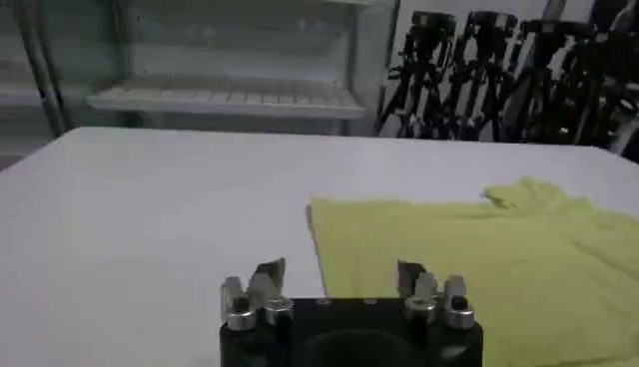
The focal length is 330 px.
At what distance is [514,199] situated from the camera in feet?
1.70

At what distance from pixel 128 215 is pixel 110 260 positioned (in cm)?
8.3

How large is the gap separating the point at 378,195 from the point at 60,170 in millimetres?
472

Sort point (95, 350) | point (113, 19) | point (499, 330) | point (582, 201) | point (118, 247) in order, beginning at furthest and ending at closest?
point (113, 19), point (582, 201), point (118, 247), point (499, 330), point (95, 350)

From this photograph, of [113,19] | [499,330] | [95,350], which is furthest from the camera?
[113,19]

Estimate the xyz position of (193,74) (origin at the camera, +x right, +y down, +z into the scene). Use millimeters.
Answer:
(-529, -472, 1365)

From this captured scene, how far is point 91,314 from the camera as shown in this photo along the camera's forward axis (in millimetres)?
274

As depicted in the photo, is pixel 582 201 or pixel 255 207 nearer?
pixel 255 207

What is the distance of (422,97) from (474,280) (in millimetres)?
1021

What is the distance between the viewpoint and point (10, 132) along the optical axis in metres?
1.29

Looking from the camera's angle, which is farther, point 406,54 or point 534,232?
point 406,54

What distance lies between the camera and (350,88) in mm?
1364

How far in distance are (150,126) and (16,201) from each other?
3.608 ft

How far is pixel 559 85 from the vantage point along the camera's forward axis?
139.2 cm

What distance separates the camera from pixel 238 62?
1.38 m

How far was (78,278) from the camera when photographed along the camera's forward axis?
305mm

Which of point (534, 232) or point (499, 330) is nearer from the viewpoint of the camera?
point (499, 330)

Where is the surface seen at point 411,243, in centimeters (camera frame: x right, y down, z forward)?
(11.1, 6.8, 39.9)

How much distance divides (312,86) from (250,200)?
102.7 cm

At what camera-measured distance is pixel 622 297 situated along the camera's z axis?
34.6 cm

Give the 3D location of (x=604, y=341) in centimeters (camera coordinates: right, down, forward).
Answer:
(25.6, 13.8, 29.5)

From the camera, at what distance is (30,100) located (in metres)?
0.94

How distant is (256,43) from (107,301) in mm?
1276
